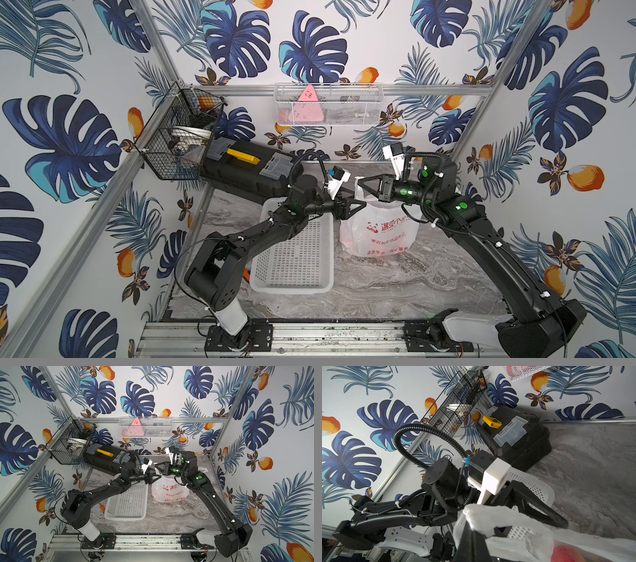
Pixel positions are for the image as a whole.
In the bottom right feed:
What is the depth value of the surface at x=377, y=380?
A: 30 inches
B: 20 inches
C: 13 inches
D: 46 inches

B: 20 inches

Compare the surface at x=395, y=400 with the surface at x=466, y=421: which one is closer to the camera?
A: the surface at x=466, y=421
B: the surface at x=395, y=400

B: the surface at x=395, y=400

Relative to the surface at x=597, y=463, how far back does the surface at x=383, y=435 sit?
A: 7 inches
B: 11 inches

A: 7 inches

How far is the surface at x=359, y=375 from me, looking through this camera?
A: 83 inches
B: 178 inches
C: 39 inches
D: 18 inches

D: 18 inches

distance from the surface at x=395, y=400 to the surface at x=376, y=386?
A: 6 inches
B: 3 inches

B: 3 inches

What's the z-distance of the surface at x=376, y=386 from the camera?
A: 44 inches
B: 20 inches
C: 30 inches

B: 20 inches

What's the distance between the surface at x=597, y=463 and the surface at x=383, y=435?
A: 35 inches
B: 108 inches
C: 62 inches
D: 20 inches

A: 35 inches

